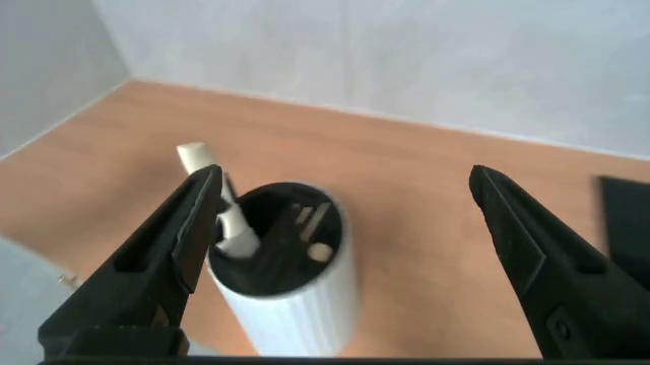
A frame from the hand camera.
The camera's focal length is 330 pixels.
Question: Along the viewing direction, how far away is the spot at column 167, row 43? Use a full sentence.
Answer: The distance from the camera to the spot at column 167, row 43 comes out to 100.0 centimeters.

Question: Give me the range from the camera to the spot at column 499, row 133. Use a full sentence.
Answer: Relative to the camera, the spot at column 499, row 133 sits at a depth of 76.1 centimeters.

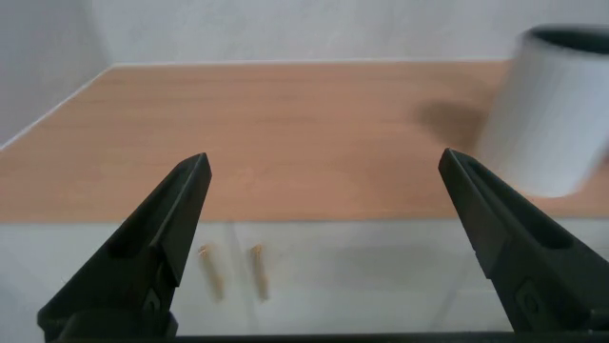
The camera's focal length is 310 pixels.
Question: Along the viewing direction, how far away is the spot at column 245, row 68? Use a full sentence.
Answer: The distance from the camera to the spot at column 245, row 68 comes out to 91.5 centimeters.

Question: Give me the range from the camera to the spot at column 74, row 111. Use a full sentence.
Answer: Relative to the camera, the spot at column 74, row 111 sits at a depth of 70.1 centimeters.

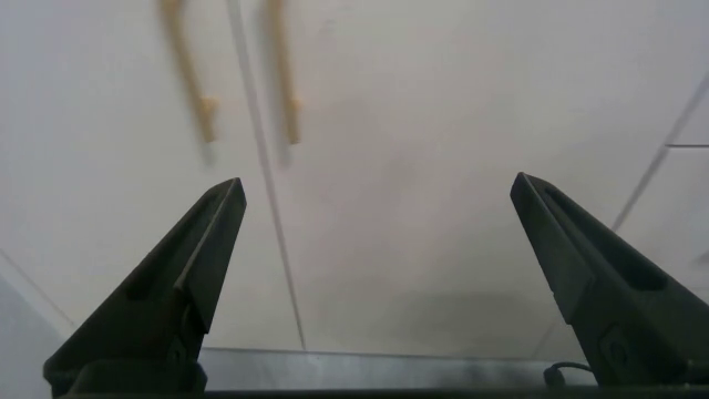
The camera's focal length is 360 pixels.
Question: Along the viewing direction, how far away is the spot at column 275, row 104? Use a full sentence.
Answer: The distance from the camera to the spot at column 275, row 104 comes out to 34.2 centimeters.

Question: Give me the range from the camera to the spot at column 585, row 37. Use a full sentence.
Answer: Relative to the camera, the spot at column 585, row 37 sits at a depth of 28.9 centimeters.

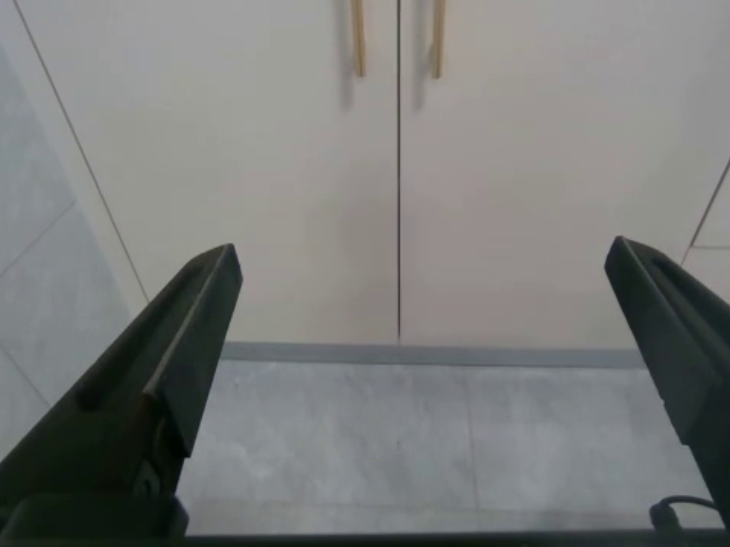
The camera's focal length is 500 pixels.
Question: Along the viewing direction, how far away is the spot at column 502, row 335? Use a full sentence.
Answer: The distance from the camera to the spot at column 502, row 335 comes out to 86.3 centimeters.

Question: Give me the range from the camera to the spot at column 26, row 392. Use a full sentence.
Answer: Relative to the camera, the spot at column 26, row 392 sits at a depth of 64.2 centimeters.

